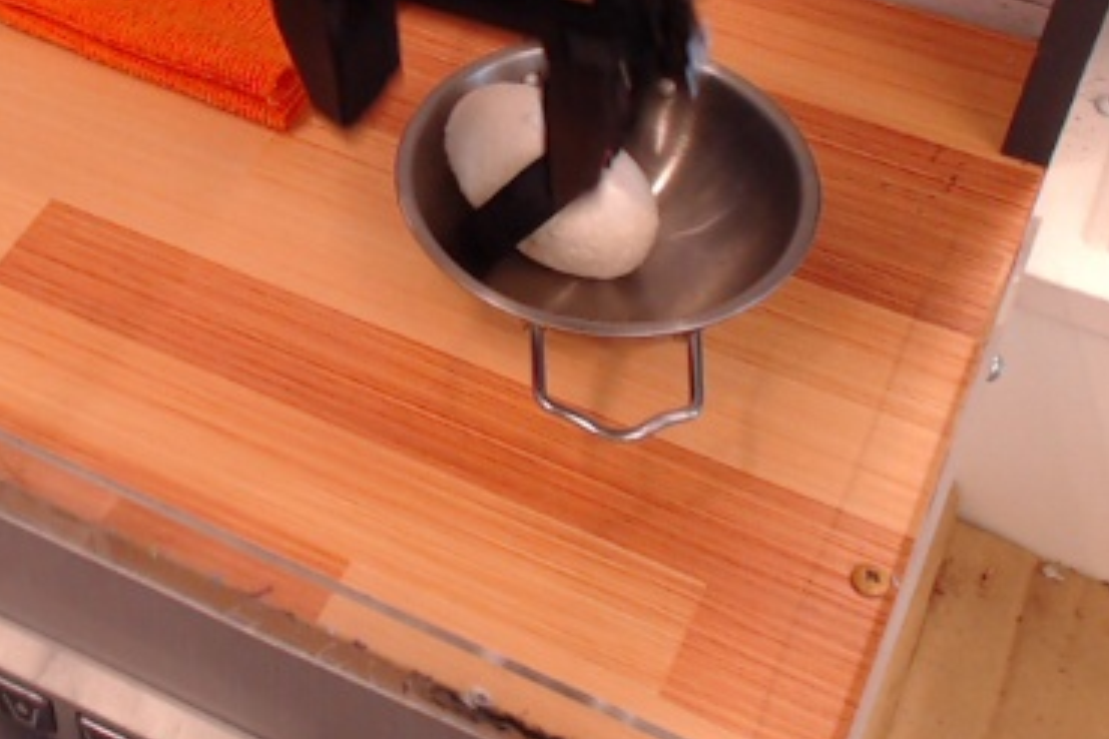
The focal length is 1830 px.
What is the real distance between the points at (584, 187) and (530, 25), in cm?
3.8
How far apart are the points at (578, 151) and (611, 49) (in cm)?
3.1
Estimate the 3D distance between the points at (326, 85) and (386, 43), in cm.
2.3
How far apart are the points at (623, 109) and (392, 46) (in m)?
0.075
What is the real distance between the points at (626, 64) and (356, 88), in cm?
7.6
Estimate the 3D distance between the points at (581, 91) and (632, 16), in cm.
1.9
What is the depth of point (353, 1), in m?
0.398
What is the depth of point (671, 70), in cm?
35.9
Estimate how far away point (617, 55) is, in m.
0.353
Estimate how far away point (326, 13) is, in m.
0.388
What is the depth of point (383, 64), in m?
0.423
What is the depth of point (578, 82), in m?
0.361
